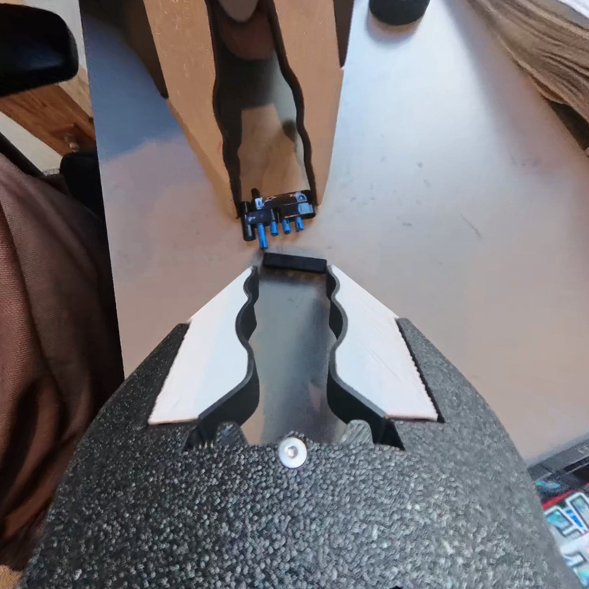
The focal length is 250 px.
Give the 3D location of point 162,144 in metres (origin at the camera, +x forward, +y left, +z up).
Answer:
(0.172, 0.092, 0.105)

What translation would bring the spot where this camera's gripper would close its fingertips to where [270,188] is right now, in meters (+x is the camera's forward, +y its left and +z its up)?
(0.012, 0.016, 0.057)

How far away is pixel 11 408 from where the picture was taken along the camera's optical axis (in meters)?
0.15

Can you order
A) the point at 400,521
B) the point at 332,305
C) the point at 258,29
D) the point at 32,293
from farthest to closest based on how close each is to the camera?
the point at 32,293
the point at 258,29
the point at 332,305
the point at 400,521

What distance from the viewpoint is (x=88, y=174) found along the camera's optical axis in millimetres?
295

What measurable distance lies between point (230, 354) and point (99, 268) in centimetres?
20.5

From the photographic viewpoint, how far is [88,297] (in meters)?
0.20

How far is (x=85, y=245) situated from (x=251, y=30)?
199mm

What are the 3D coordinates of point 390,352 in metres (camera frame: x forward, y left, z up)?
(0.081, -0.031, -0.019)

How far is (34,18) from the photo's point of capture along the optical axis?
0.22 m

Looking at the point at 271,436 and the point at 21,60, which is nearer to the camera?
the point at 271,436

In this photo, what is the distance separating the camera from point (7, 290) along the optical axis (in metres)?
0.15

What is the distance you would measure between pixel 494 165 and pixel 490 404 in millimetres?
148

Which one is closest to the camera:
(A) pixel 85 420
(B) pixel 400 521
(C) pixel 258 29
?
(B) pixel 400 521

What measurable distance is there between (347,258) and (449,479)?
0.401 feet

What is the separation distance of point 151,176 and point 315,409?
18.5 centimetres

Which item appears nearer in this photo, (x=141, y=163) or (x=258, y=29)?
(x=258, y=29)

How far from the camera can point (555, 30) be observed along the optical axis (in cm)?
14.7

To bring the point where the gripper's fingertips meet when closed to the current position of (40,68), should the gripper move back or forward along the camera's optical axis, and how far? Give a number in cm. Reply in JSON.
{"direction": "forward", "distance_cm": 6.8}

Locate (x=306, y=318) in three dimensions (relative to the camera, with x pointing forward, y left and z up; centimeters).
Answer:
(15.0, -0.8, -1.5)

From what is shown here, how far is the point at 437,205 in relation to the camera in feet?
0.52

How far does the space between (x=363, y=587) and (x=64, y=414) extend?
0.23 metres

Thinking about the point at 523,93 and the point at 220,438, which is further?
the point at 523,93

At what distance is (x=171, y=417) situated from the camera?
0.204 feet

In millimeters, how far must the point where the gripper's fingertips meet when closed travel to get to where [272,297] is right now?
20

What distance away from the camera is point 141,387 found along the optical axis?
0.227ft

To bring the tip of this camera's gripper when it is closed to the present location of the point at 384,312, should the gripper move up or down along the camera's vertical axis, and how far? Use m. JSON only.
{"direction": "down", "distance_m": 0.021}
